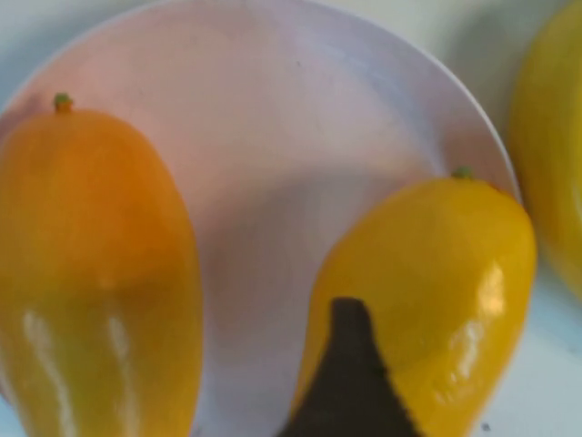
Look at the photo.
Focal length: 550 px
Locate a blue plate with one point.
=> I don't see the blue plate anywhere in the frame.
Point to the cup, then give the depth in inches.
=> I can't spot any cup.
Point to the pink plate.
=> <282, 137>
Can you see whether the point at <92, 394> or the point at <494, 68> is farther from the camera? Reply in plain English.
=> The point at <494, 68>, it's more distant.
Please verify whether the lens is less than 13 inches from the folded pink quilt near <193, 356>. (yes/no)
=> I can't tell, because I don't see any folded pink quilt.
